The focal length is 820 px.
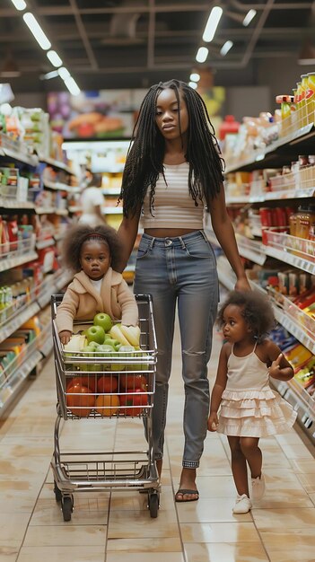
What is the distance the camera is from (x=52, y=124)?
14312 millimetres

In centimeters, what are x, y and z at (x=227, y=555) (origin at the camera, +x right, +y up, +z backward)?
(24, -96, -286)

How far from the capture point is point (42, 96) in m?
14.9

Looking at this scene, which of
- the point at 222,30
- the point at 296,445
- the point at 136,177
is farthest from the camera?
the point at 222,30

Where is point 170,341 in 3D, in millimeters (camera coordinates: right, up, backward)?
(58, -259, -3492)

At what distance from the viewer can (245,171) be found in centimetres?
826

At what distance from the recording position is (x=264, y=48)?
48.4 ft

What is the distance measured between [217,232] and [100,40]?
435 inches

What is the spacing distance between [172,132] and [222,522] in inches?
60.6

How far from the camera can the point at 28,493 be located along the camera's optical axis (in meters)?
3.54

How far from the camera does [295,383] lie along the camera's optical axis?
459 centimetres

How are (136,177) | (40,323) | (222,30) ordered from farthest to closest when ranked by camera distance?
1. (222,30)
2. (40,323)
3. (136,177)

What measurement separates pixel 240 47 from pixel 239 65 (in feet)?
1.89

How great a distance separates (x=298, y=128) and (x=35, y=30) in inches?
293

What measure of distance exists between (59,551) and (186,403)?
2.77ft

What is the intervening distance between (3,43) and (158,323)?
11667 mm

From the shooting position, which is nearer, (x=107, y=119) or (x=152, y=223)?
(x=152, y=223)

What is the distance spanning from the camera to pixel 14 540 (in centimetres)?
300

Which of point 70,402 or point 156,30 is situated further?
point 156,30

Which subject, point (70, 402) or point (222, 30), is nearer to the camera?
point (70, 402)

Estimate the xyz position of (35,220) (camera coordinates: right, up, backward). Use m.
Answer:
(-1.01, 0.50, -6.79)

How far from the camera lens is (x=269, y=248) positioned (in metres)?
5.70

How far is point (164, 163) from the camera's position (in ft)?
11.1
